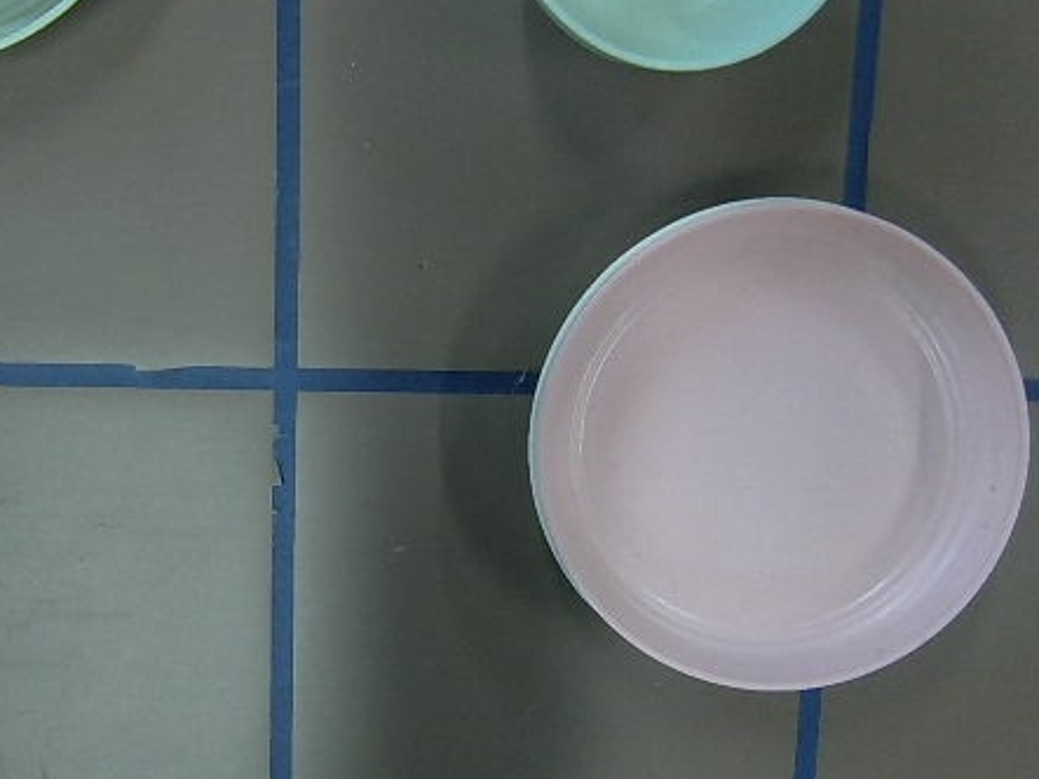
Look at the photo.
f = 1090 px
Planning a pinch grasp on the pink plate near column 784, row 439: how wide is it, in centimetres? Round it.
20 cm wide.

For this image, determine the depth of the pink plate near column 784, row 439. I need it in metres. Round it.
0.47 m from the camera.

